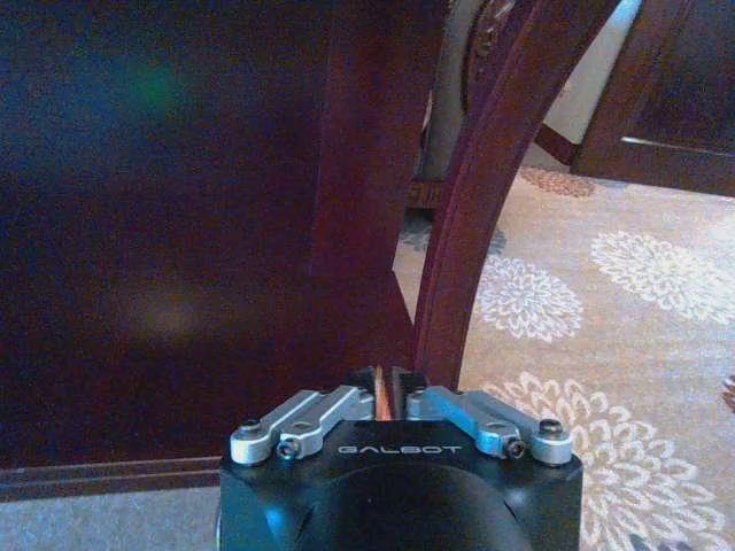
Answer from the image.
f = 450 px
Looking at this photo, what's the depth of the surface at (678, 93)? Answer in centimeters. About 169.0 cm
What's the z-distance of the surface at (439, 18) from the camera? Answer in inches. About 29.0 in
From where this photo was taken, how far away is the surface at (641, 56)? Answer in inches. About 64.0 in
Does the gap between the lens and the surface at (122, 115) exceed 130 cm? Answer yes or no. No
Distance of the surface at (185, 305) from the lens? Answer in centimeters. About 76.6 cm
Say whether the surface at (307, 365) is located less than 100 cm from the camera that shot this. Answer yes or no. Yes
